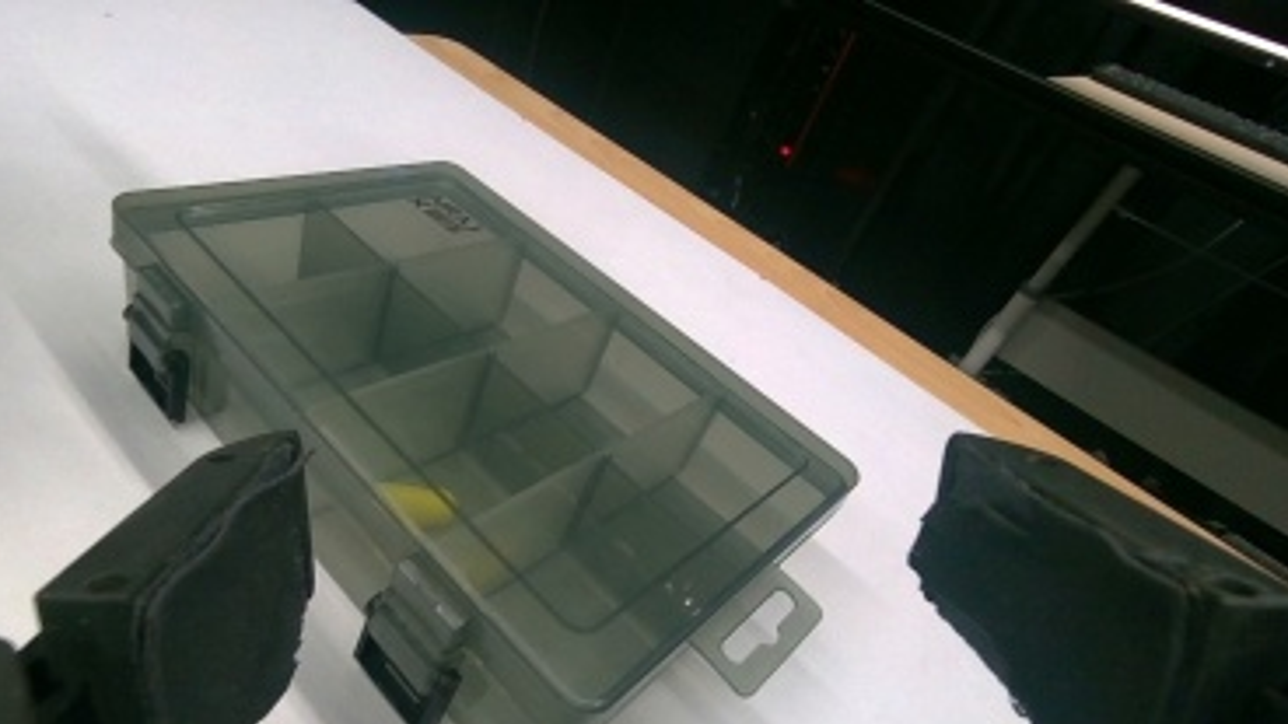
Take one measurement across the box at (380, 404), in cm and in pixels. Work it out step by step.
Real span ≈ 21.6 cm
Opposite edges: (115, 202), (753, 688)
Span in pixels = √((753 − 115)² + (688 − 202)²) = 802 px
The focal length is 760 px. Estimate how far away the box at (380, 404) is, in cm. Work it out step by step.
Distance = focal length × real span ÷ span in pixels = 760 × 21.6 ÷ 802 = 20.5 cm
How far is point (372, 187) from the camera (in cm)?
27.9
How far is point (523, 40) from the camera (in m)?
1.450
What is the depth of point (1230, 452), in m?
1.363
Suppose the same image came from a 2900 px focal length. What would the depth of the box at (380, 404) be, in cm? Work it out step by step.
Distance = focal length × real span ÷ span in pixels = 2900 × 21.6 ÷ 802 = 78.1 cm
